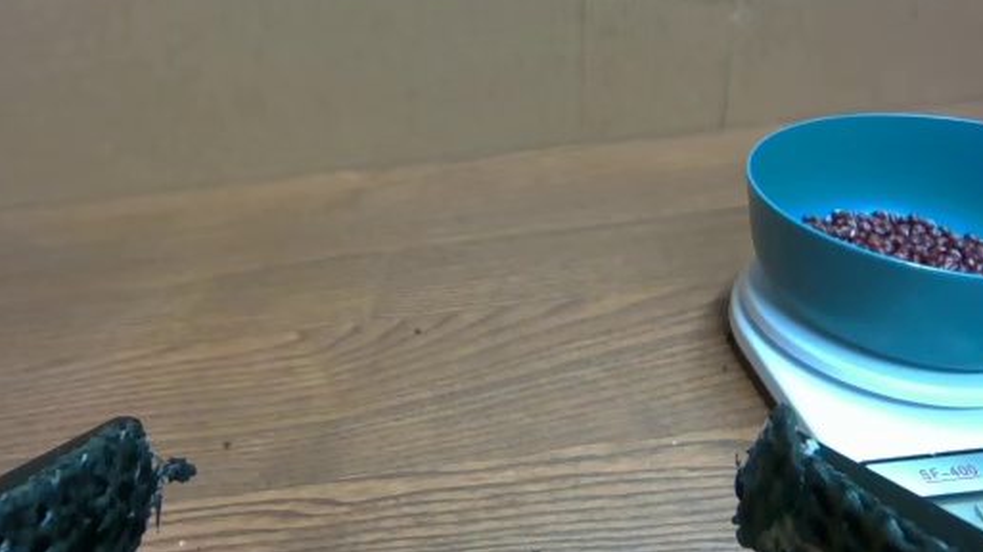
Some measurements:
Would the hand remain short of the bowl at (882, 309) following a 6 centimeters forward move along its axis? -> Yes
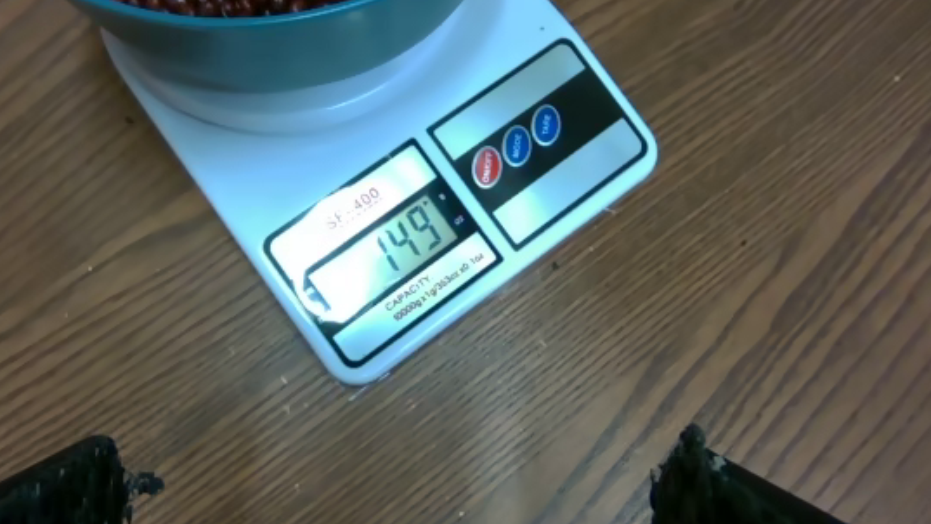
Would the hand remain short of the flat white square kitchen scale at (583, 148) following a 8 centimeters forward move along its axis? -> Yes
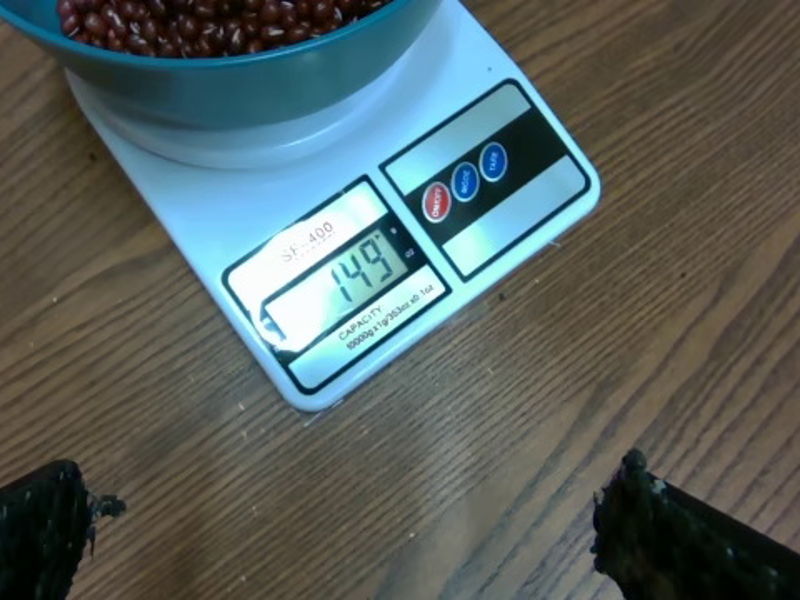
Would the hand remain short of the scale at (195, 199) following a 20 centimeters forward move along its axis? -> No
